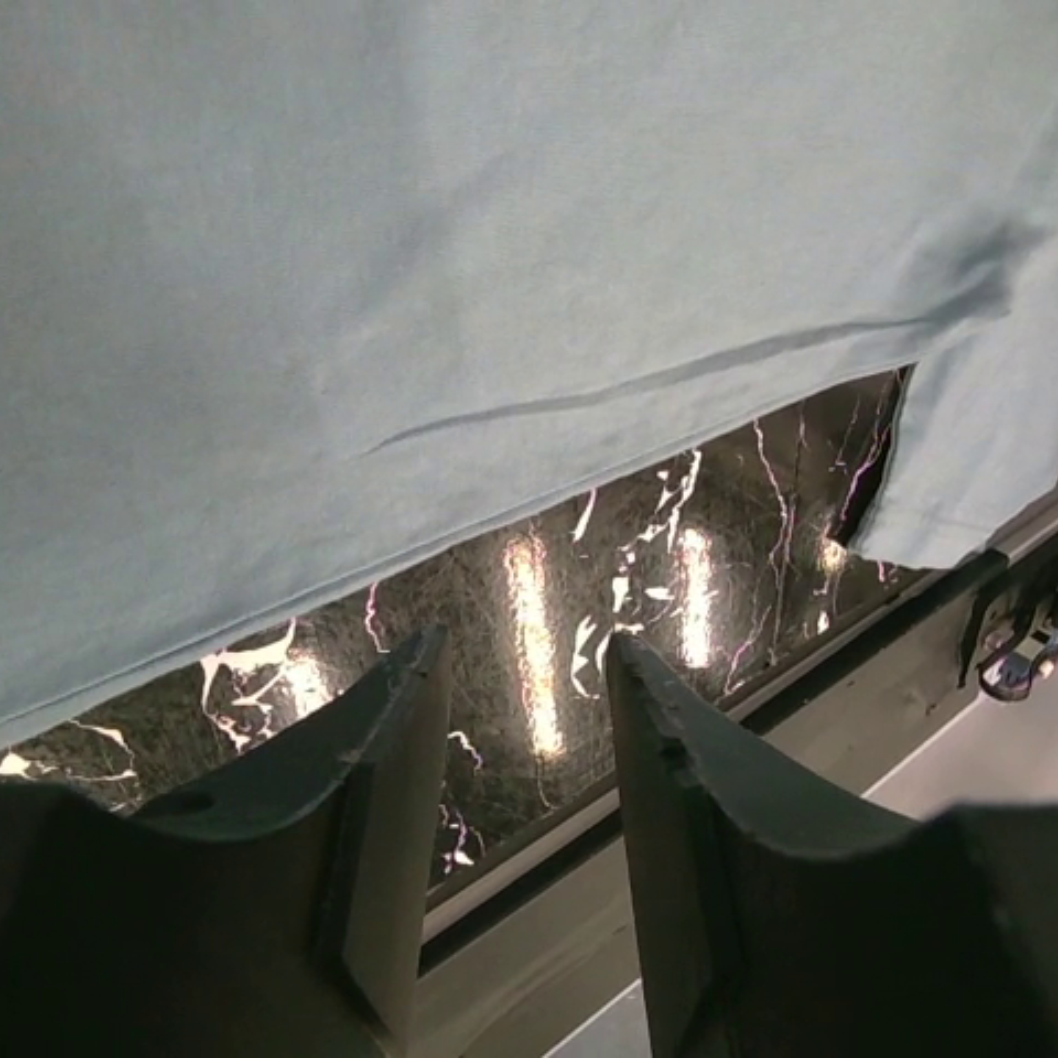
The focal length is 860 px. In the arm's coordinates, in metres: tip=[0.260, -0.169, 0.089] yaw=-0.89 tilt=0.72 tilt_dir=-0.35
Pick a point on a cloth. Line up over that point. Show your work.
Cloth: pixel (234, 307)
Where the gripper would land: (332, 485)
Error right in the picture ≈ -0.016 m
Error up in the picture ≈ 0.045 m
Picture right, in the arm's axes = (cos(yaw), sin(yaw)) = (cos(-0.89), sin(-0.89)) = (0.629, -0.777)
Picture up, in the arm's axes = (-sin(yaw), cos(yaw)) = (0.777, 0.629)
Move = error right × picture right + error up × picture up = -0.016 × (0.629, -0.777) + 0.045 × (0.777, 0.629) = (0.025, 0.041) m
New position = tip + move = (0.260, -0.169) + (0.025, 0.041) = (0.285, -0.128) m
Distance to move = √(0.025² + 0.041²) = 0.048 m
Lined up already (within 0.02 m)? 0.048 ≥ 0.02, so no
